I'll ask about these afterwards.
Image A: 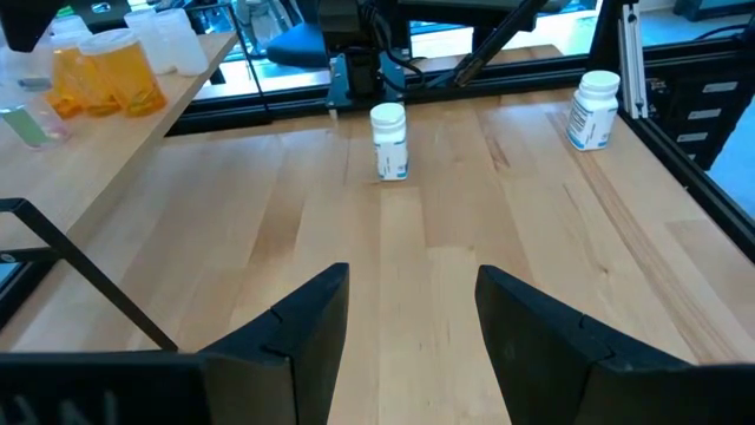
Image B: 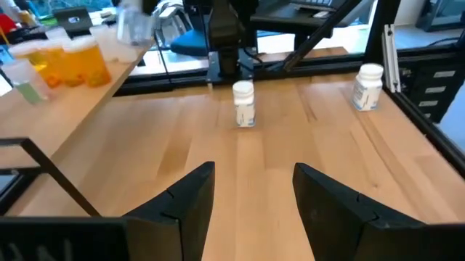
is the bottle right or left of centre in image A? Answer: Right
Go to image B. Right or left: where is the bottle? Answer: Right
